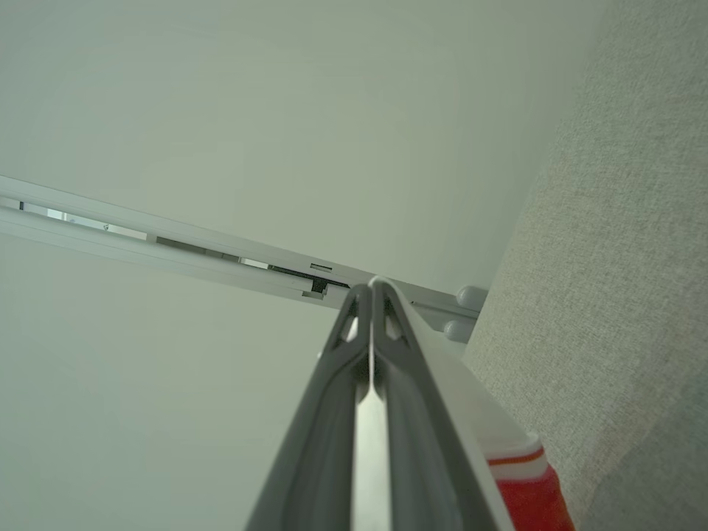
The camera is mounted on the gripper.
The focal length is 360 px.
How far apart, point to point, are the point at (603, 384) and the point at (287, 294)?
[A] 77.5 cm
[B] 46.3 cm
[B]
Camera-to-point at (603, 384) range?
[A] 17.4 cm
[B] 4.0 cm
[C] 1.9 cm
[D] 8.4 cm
[A]
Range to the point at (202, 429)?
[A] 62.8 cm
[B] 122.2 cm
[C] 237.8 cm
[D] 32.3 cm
[A]
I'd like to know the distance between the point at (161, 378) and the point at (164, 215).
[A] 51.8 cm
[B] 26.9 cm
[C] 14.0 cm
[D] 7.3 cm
[B]
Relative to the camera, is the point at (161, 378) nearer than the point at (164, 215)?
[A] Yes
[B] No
[B]
